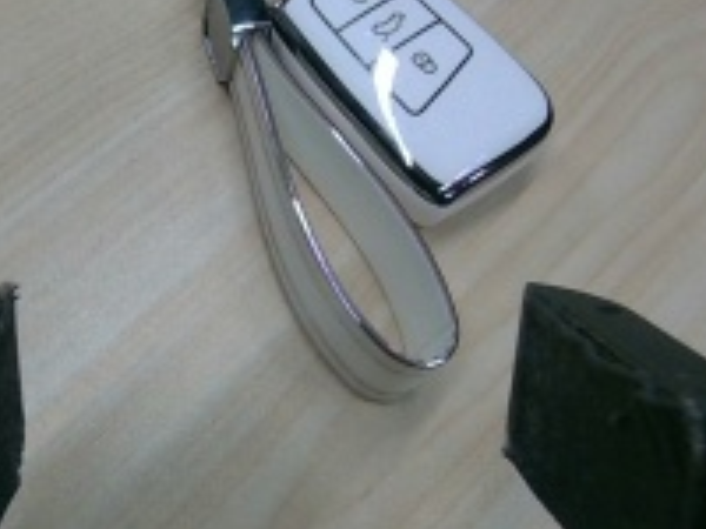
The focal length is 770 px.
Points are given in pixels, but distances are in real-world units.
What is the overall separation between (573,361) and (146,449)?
0.231 feet

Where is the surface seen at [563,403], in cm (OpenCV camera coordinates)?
(2.3, 1.6, 9.1)

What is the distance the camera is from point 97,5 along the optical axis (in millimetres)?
163

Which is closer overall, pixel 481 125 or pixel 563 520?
pixel 563 520

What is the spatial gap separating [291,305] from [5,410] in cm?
6.7

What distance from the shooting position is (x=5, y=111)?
5.68 inches

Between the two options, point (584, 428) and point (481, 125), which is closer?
point (584, 428)

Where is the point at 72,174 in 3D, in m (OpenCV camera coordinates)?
(-0.055, -0.018, 0.143)

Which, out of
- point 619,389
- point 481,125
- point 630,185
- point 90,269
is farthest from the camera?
point 630,185

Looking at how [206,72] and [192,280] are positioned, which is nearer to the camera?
[192,280]

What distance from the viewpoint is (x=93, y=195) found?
0.466ft

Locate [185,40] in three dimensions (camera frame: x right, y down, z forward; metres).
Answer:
(-0.037, -0.049, 0.166)

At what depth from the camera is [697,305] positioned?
0.564 ft

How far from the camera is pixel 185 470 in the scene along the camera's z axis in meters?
0.124

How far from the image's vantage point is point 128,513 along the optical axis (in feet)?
0.388

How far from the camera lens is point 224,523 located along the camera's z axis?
0.401ft

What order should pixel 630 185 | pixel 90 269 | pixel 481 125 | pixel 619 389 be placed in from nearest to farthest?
pixel 619 389
pixel 90 269
pixel 481 125
pixel 630 185

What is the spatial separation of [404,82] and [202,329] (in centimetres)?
6.2

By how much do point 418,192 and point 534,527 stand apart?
0.206ft

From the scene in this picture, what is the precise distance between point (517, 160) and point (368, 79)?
1.30 inches

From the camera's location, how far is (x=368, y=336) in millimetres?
127

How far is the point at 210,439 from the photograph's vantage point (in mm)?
128
